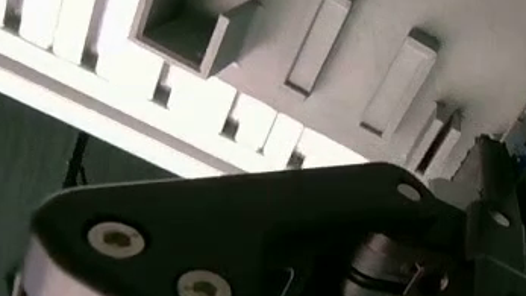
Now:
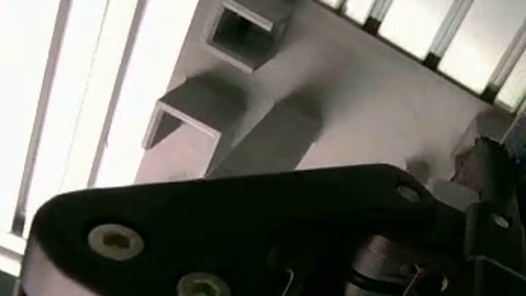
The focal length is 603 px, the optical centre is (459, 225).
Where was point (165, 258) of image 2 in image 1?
on the gripper
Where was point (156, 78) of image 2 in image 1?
out of view
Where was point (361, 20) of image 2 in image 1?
out of view
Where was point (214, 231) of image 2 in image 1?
on the gripper
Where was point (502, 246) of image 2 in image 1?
on the gripper
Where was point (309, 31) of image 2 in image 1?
out of view
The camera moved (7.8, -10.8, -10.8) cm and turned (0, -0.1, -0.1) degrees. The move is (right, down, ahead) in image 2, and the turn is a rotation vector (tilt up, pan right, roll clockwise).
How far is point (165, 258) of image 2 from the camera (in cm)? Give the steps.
In image 1: it moves with the camera, so can't triangulate
Depth: about 7.7 cm
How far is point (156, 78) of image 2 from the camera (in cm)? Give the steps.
In image 1: out of view, so can't triangulate
Depth: about 36.1 cm
